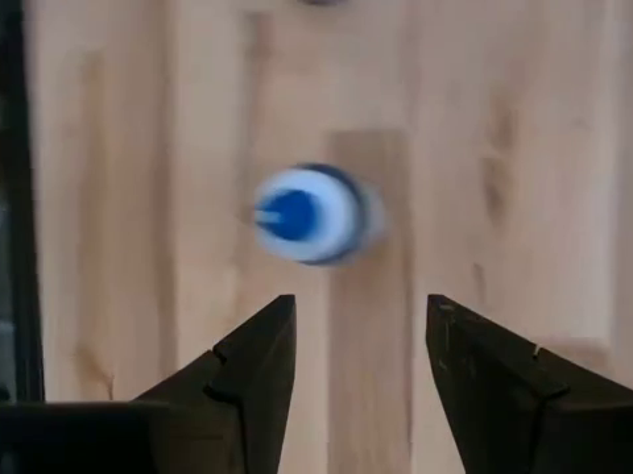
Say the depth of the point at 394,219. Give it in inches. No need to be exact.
8 inches.
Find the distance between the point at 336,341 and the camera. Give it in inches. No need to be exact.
9 inches.
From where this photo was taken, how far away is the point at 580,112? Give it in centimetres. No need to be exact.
19 centimetres.
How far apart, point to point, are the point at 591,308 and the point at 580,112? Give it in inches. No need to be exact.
4 inches.
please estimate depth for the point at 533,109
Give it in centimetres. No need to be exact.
19 centimetres.
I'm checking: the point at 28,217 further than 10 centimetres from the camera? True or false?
True.
